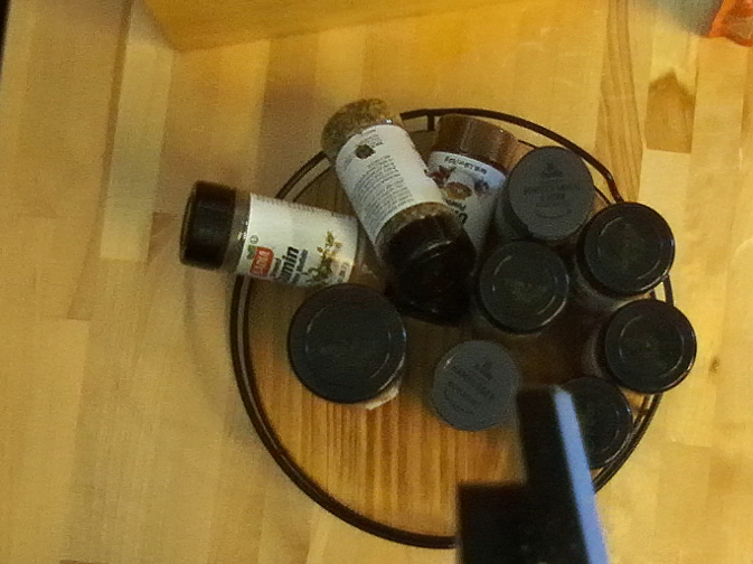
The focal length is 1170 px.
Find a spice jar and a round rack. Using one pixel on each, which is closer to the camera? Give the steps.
Spice jar: at (408, 219), depth: about 57.1 cm
Round rack: at (378, 459), depth: about 66.3 cm
Comparison: 57.1 < 66.3
Answer: spice jar
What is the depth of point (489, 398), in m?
0.546
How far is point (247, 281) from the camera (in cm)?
66.3
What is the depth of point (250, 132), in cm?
69.2
